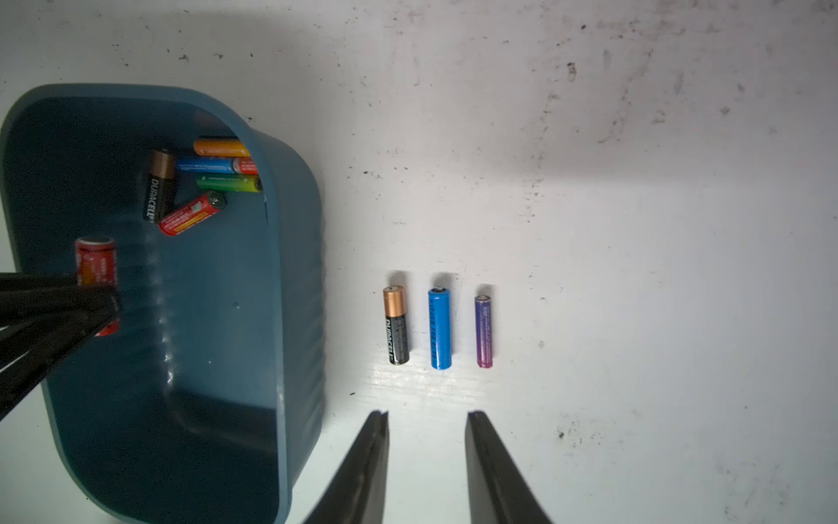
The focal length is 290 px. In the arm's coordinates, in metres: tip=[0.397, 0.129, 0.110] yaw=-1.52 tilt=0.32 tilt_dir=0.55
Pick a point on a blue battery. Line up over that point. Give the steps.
Blue battery: at (437, 295)
Going straight down, the gripper lands at: (443, 319)
Gap right in the image ≈ -0.004 m
Gap up in the image ≈ 0.014 m
Image right, in the arm's axes = (cos(yaw), sin(yaw)) = (cos(-1.52), sin(-1.52)) = (0.051, -0.999)
Image up, in the arm's axes = (-sin(yaw), cos(yaw)) = (0.999, 0.051)
Move = gap right × image right + gap up × image up = -0.004 × (0.051, -0.999) + 0.014 × (0.999, 0.051) = (0.014, 0.005) m
Goal = tip + move = (0.397, 0.129) + (0.014, 0.005) = (0.411, 0.134) m
Distance to move = √(0.014² + 0.005²) = 0.015 m
Already lined up (within 0.02 m)? 0.015 < 0.02, so yes
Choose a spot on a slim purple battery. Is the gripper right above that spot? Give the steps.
Slim purple battery: at (481, 301)
Going straight down, the gripper lands at: (443, 319)
Gap right in the image ≈ 0.023 m
Gap up in the image ≈ 0.012 m
Image right, in the arm's axes = (cos(yaw), sin(yaw)) = (cos(-1.52), sin(-1.52)) = (0.051, -0.999)
Image up, in the arm's axes = (-sin(yaw), cos(yaw)) = (0.999, 0.051)
Move = gap right × image right + gap up × image up = 0.023 × (0.051, -0.999) + 0.012 × (0.999, 0.051) = (0.013, -0.022) m
Goal = tip + move = (0.397, 0.129) + (0.013, -0.022) = (0.410, 0.107) m
Distance to move = √(0.013² + (-0.022)²) = 0.026 m
Lined up (within 0.02 m)? 0.026 ≥ 0.02, so no
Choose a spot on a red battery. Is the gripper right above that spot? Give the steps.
Red battery: at (211, 202)
Going straight down, the gripper lands at: (443, 319)
Gap right in the image ≈ -0.155 m
Gap up in the image ≈ 0.067 m
Image right, in the arm's axes = (cos(yaw), sin(yaw)) = (cos(-1.52), sin(-1.52)) = (0.051, -0.999)
Image up, in the arm's axes = (-sin(yaw), cos(yaw)) = (0.999, 0.051)
Move = gap right × image right + gap up × image up = -0.155 × (0.051, -0.999) + 0.067 × (0.999, 0.051) = (0.059, 0.158) m
Goal = tip + move = (0.397, 0.129) + (0.059, 0.158) = (0.456, 0.287) m
Distance to move = √(0.059² + 0.158²) = 0.169 m
Lined up (within 0.02 m)? 0.169 ≥ 0.02, so no
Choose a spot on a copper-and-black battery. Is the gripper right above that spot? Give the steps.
Copper-and-black battery: at (158, 201)
Going straight down, the gripper lands at: (443, 319)
Gap right in the image ≈ -0.199 m
Gap up in the image ≈ 0.068 m
Image right, in the arm's axes = (cos(yaw), sin(yaw)) = (cos(-1.52), sin(-1.52)) = (0.051, -0.999)
Image up, in the arm's axes = (-sin(yaw), cos(yaw)) = (0.999, 0.051)
Move = gap right × image right + gap up × image up = -0.199 × (0.051, -0.999) + 0.068 × (0.999, 0.051) = (0.058, 0.202) m
Goal = tip + move = (0.397, 0.129) + (0.058, 0.202) = (0.455, 0.331) m
Distance to move = √(0.058² + 0.202²) = 0.210 m
Lined up (within 0.02 m)? 0.210 ≥ 0.02, so no
